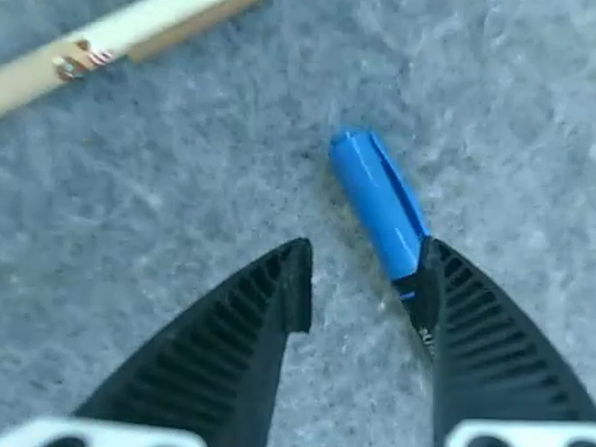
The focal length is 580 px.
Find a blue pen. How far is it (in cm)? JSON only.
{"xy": [384, 202], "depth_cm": 15.1}
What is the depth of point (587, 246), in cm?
16.2
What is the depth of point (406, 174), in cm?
16.1
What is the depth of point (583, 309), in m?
0.161
